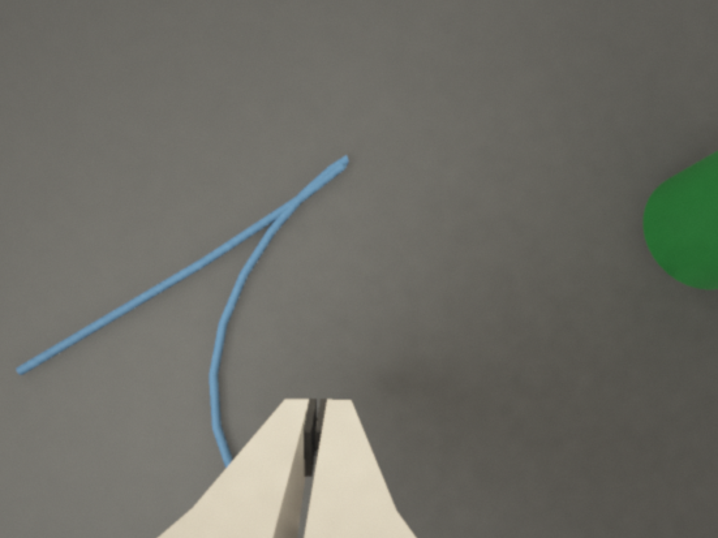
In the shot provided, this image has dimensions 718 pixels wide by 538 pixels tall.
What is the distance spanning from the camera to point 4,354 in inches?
6.99

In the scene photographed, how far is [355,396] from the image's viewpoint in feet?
0.60

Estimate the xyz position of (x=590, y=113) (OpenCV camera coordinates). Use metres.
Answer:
(0.092, -0.061, 0.211)

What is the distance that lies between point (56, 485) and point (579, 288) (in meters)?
0.19

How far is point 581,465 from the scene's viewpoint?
0.603ft

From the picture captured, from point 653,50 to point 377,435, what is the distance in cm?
18.9

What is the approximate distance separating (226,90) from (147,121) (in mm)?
31

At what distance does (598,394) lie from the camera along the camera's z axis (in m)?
0.19

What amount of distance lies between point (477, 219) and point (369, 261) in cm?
4.4

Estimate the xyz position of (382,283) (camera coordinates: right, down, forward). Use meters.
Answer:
(0.008, 0.005, 0.192)

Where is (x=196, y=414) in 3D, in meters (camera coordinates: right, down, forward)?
(-0.055, 0.049, 0.178)

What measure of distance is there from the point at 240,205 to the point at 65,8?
0.342ft

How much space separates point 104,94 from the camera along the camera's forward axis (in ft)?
0.65

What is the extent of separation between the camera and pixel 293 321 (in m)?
0.19

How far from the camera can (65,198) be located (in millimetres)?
190

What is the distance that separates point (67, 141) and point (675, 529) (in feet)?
0.83

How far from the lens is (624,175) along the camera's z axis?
0.21m

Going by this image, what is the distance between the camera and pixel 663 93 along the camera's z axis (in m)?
0.21
